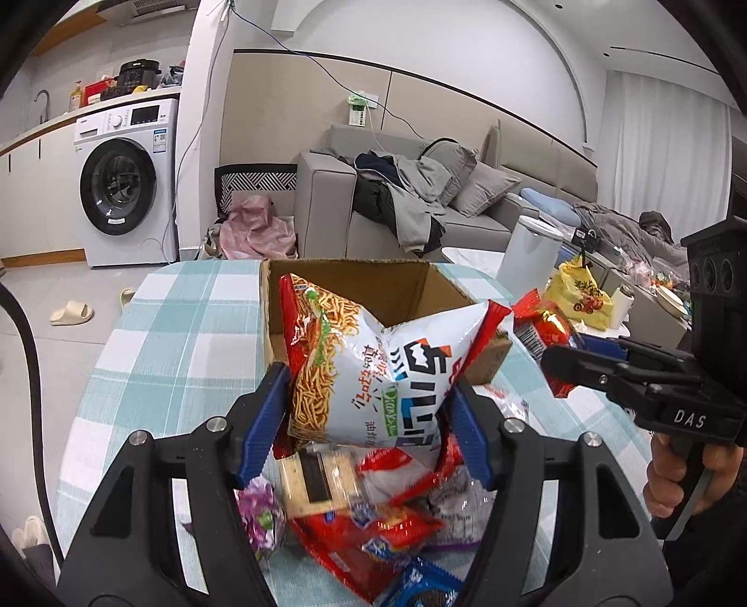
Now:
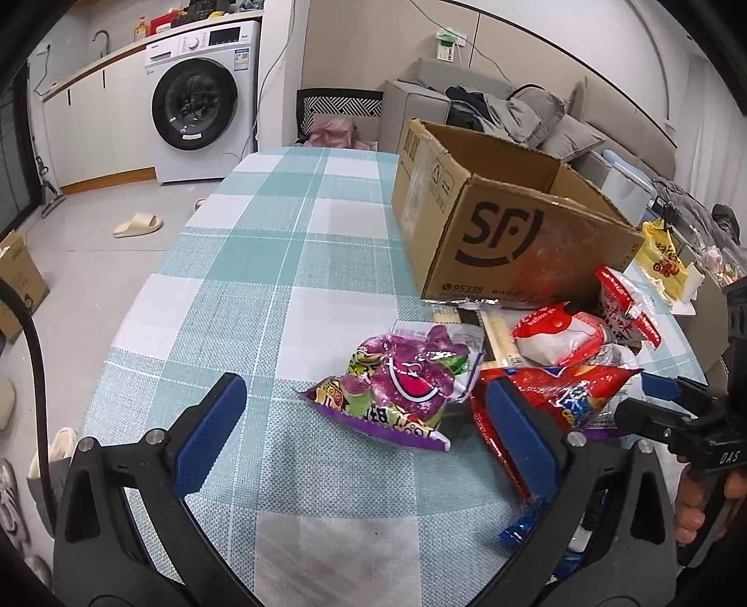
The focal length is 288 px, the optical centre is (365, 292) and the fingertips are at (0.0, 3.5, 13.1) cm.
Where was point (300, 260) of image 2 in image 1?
[181, 409]
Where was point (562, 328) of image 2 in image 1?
[404, 463]
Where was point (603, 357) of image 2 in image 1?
[456, 479]
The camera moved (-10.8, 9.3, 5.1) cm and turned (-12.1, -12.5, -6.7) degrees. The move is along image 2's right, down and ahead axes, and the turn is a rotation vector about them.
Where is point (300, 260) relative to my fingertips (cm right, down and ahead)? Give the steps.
Match in image 1: (181, 409)
Lens distortion: too large to triangulate
Depth ≈ 31.6 cm
Right of the camera ≈ -7.3 cm
Down from the camera ≈ -3.6 cm
Offset = (right, down, depth) − fingertips = (-7.3, -3.6, 31.6) − (0.0, 3.5, 13.1) = (-7.3, -7.1, 18.5) cm
Is that point where the fingertips would close? no
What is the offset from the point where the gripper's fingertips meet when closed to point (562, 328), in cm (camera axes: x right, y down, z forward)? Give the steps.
Match in image 1: (404, 463)
Lens distortion: too large to triangulate
Depth ≈ 23.4 cm
Right of the camera ≈ 19.5 cm
Down from the camera ≈ 3.6 cm
Offset = (right, down, depth) − fingertips = (19.5, 3.6, 23.4) − (0.0, 3.5, 13.1) = (19.5, 0.1, 10.3) cm
Is that point where the fingertips would close? no
